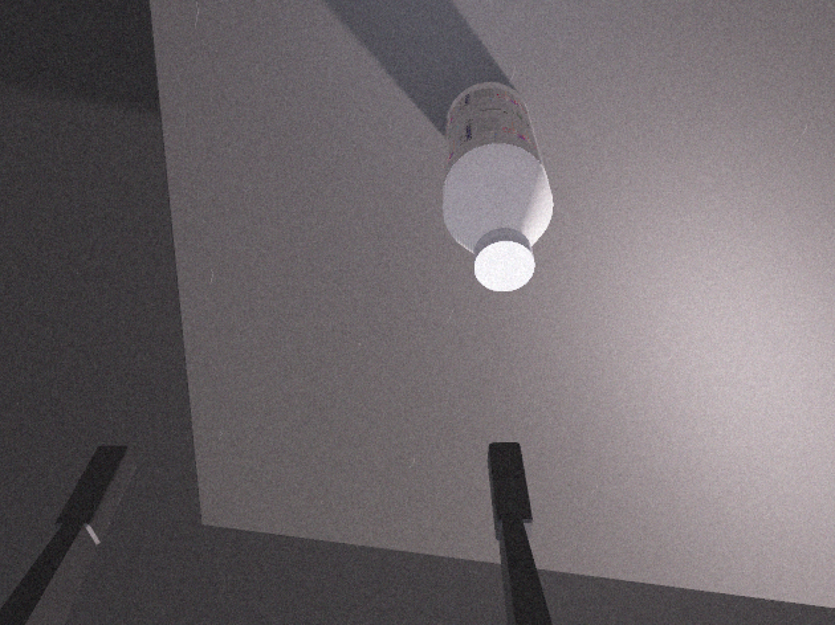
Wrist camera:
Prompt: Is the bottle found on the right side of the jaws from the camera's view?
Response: Yes

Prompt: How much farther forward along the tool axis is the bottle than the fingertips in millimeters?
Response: 207 mm

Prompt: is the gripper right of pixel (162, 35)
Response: Yes

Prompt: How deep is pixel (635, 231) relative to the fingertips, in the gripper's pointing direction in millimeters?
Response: 359 mm

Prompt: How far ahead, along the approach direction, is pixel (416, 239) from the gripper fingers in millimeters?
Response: 367 mm

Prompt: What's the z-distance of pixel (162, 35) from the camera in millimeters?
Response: 423 mm

